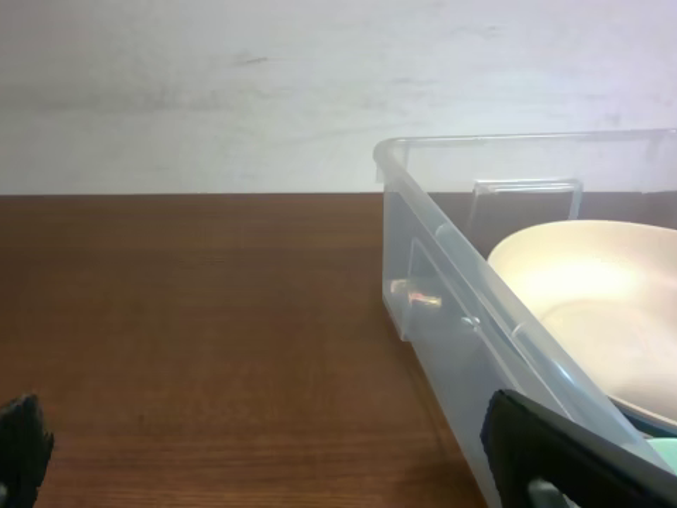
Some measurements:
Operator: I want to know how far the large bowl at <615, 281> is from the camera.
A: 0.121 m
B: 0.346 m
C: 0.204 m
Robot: B: 0.346 m
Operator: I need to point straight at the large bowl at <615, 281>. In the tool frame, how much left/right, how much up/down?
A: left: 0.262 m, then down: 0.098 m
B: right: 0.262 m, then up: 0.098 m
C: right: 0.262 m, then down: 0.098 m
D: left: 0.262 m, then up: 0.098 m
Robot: C: right: 0.262 m, then down: 0.098 m
